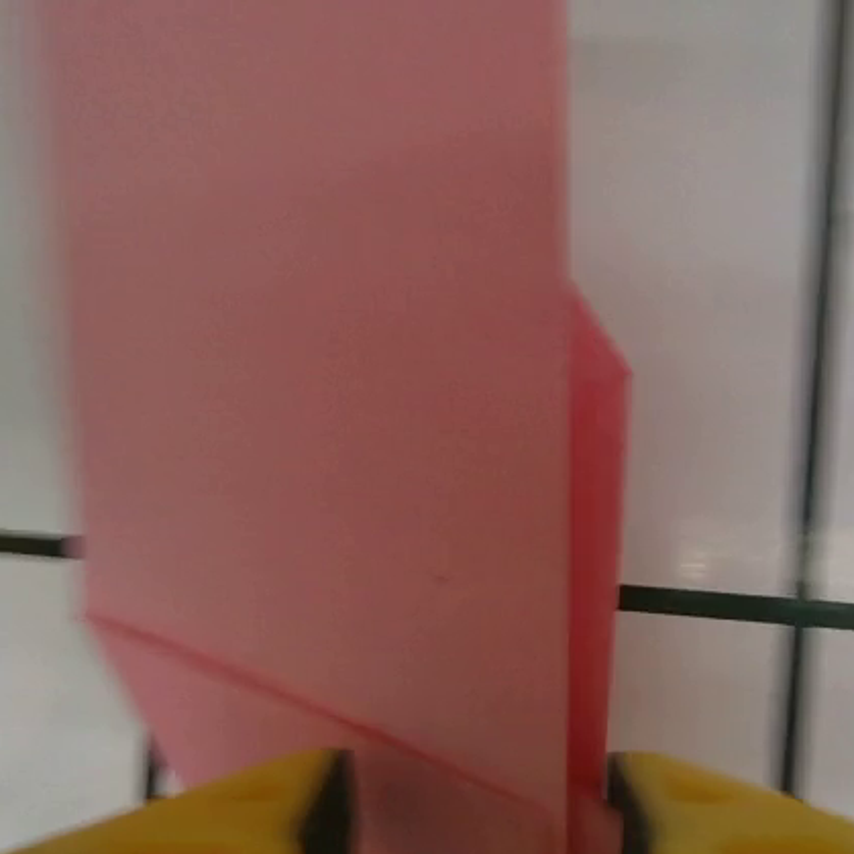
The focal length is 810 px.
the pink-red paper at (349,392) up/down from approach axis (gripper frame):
up: 0.031 m
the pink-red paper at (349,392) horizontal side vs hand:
left
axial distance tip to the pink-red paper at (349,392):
0.049 m
